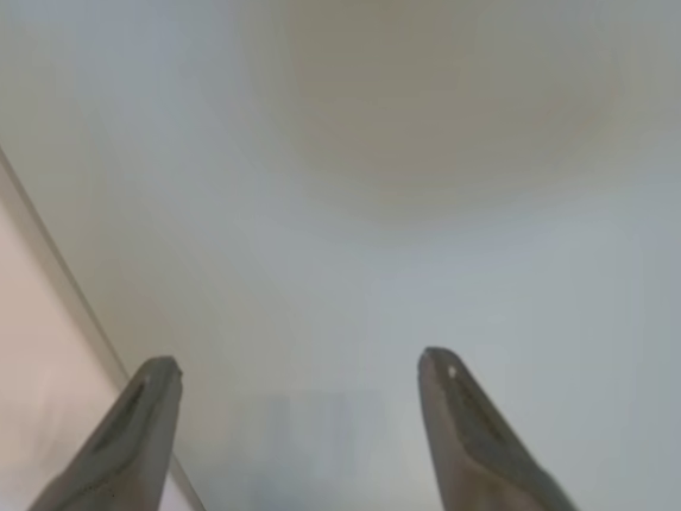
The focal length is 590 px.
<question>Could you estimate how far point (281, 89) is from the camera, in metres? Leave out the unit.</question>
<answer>0.183</answer>
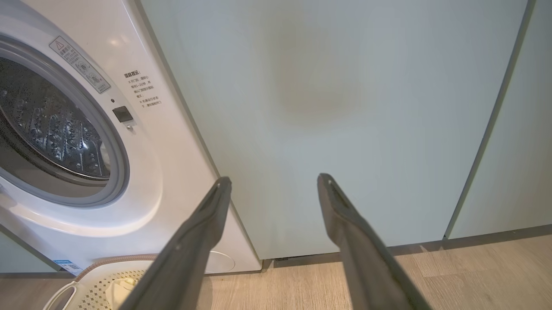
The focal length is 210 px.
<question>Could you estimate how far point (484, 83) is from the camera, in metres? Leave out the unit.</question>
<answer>0.264</answer>
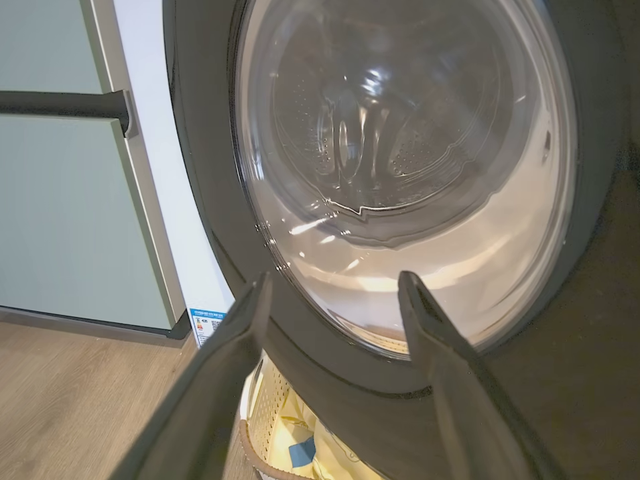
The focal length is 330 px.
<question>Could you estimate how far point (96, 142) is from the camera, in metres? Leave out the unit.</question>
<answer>0.418</answer>
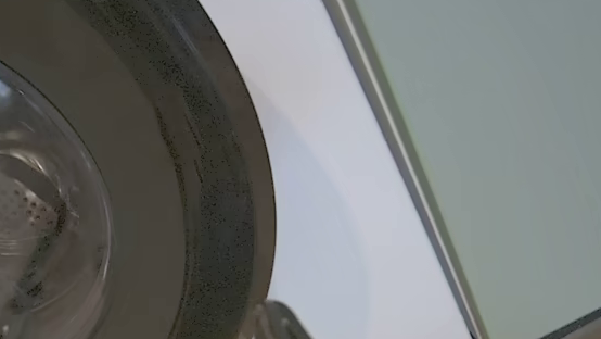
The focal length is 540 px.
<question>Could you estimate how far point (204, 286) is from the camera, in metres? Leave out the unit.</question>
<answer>0.339</answer>
